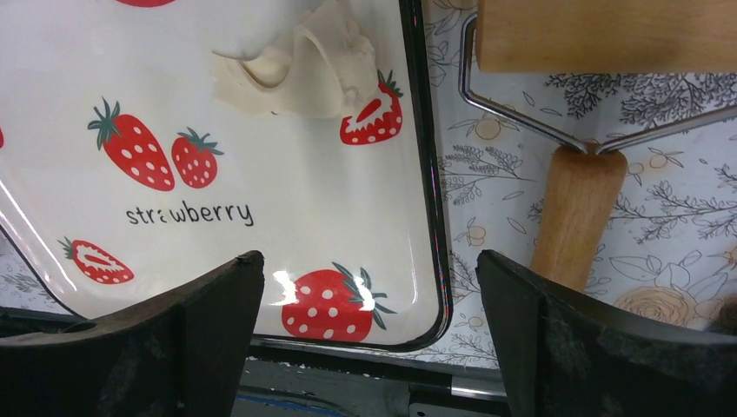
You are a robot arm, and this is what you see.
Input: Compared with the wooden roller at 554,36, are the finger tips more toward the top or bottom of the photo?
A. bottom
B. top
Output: A
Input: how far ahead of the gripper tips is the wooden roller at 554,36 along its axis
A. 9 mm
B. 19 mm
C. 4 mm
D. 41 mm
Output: D
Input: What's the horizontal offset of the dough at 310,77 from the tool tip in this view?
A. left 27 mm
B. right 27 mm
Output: A
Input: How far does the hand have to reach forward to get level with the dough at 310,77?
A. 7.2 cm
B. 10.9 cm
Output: A
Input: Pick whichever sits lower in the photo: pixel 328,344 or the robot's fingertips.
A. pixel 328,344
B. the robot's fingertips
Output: A
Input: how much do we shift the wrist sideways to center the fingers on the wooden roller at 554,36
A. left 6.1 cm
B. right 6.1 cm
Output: B
